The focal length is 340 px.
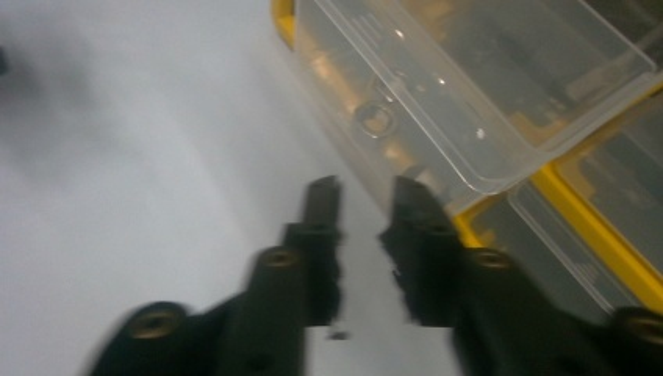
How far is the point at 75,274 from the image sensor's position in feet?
0.756

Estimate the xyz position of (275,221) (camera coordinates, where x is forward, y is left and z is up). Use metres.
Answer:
(0.270, 0.043, -0.027)

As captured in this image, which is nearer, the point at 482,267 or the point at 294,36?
the point at 482,267

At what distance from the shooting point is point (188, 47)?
0.323m

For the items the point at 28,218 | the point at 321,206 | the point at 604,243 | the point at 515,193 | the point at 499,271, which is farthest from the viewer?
the point at 28,218

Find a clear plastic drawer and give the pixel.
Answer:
(469,101)

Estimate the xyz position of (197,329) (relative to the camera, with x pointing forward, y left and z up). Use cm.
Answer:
(6.1, 2.4, -2.6)

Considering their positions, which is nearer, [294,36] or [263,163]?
[263,163]

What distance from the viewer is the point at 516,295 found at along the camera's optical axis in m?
0.061

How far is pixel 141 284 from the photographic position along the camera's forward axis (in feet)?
0.771

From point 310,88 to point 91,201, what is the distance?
0.673 feet

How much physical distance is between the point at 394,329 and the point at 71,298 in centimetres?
22.4

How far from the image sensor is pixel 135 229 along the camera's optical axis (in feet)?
0.817

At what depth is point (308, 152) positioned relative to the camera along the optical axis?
11.76 inches

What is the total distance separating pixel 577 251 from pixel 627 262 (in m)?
0.021

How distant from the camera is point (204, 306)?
0.236 m

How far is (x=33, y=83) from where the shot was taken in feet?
0.924

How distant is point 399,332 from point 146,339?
0.744 ft

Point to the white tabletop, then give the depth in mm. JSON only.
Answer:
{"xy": [141, 171], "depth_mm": 268}
